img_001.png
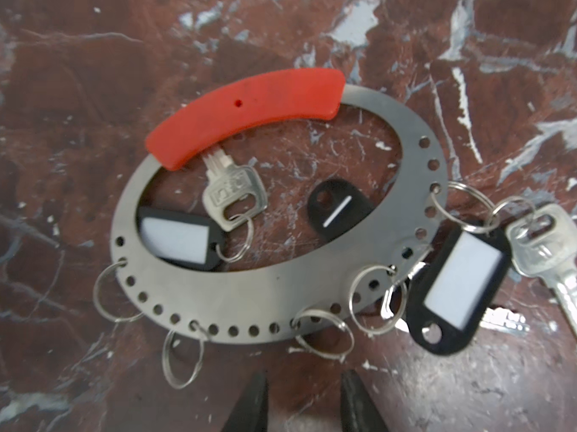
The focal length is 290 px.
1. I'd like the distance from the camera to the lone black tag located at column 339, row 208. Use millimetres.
110 millimetres
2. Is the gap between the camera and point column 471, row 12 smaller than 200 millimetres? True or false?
true
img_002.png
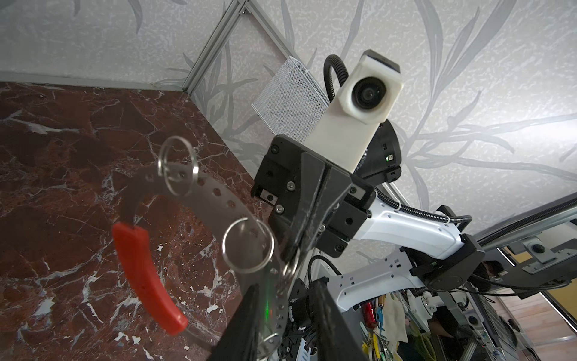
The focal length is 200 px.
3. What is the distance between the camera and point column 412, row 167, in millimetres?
648 millimetres
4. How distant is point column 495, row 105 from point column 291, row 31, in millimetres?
606 millimetres
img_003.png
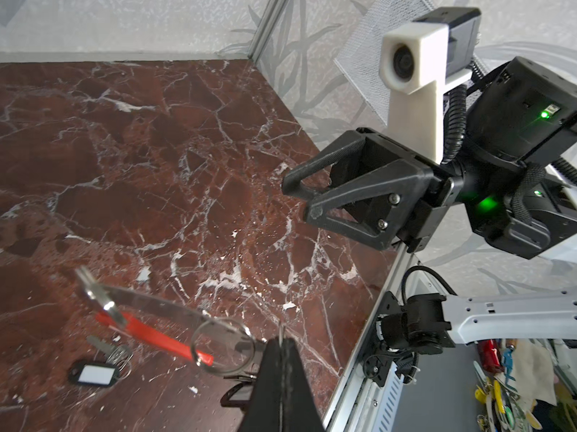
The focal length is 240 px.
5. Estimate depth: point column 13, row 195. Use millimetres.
293 millimetres
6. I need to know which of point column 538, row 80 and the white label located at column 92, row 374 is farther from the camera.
the white label located at column 92, row 374
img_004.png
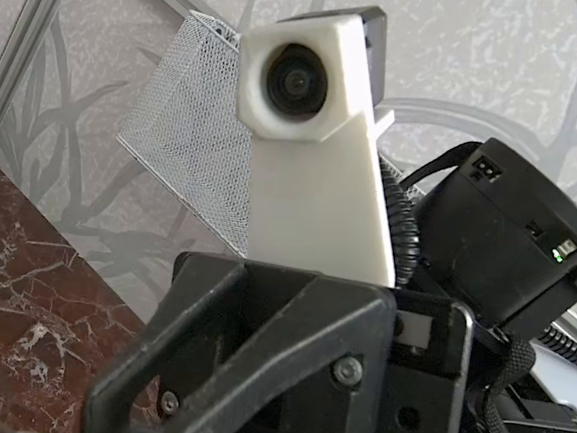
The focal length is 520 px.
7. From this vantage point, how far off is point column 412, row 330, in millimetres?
176 millimetres
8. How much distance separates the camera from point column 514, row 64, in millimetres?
679 millimetres
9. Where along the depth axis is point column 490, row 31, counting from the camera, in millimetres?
677 millimetres
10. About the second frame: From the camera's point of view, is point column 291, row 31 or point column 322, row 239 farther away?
point column 291, row 31
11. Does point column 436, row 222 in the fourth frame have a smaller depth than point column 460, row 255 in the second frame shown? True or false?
true
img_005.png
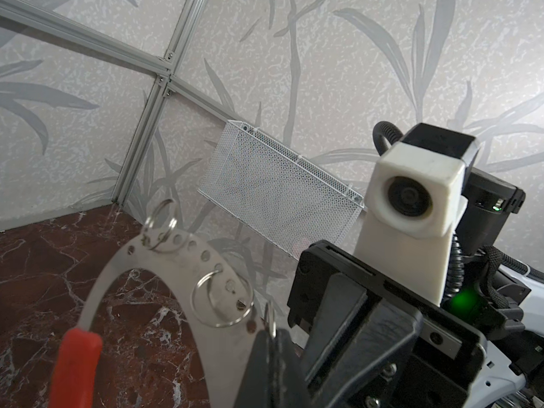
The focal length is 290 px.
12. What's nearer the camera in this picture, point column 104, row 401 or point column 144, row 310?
point column 104, row 401
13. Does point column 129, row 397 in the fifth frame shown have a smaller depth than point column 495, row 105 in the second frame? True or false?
true
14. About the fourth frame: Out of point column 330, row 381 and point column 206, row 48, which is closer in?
point column 330, row 381
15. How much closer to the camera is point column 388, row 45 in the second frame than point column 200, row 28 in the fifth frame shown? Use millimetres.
152 millimetres
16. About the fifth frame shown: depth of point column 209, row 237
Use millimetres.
828 millimetres
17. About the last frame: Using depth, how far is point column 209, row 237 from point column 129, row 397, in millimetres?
421 millimetres
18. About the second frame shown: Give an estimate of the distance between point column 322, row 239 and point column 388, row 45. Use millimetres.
620 millimetres
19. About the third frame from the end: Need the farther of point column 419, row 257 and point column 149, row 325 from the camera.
point column 419, row 257
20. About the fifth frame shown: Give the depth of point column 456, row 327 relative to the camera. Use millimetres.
149 millimetres
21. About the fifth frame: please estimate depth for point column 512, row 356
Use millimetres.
387 millimetres
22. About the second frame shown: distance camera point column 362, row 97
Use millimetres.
138 millimetres
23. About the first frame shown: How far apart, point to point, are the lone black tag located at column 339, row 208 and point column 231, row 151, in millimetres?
50 millimetres
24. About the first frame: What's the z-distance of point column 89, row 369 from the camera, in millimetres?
128 millimetres
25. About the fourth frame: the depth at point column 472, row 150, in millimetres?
255 millimetres
